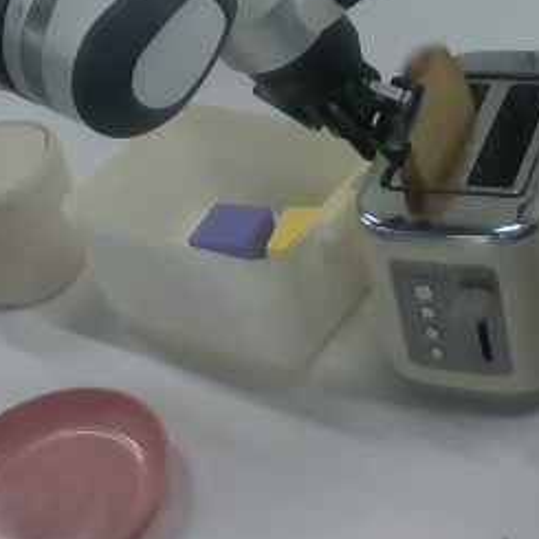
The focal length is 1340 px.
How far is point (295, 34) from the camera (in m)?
0.805
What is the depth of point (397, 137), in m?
0.913
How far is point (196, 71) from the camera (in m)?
0.736
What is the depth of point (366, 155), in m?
0.982
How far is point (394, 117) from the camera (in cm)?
88.3
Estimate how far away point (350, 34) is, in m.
0.862
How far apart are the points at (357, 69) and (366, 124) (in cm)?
6.0
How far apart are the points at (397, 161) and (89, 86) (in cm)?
32.1
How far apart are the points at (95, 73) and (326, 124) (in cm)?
26.4
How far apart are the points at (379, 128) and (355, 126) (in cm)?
2.7
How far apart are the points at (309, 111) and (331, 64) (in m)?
0.083
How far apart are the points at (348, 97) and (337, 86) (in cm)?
3.0
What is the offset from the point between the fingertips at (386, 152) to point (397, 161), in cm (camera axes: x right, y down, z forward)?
0.6, 0.6, -1.9
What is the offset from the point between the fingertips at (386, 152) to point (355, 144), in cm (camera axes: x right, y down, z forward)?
-2.4, -0.7, -1.6
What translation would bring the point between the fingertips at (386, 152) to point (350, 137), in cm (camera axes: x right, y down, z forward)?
-2.7, -1.1, -2.2
